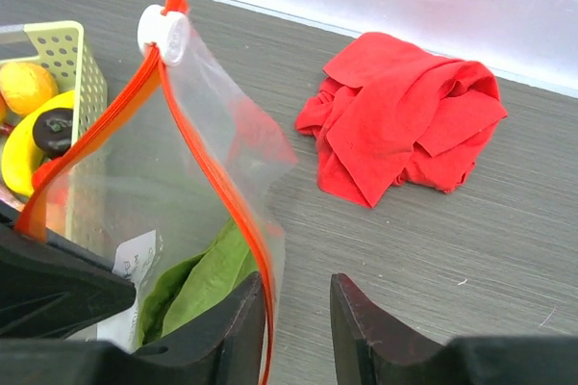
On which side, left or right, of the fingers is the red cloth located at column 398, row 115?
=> right
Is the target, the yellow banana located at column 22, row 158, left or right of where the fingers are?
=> left
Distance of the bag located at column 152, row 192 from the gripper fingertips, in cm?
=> about 33.9 cm
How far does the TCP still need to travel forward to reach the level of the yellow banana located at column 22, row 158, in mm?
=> about 244 mm
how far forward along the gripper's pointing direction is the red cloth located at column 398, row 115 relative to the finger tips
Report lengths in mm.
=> about 251 mm
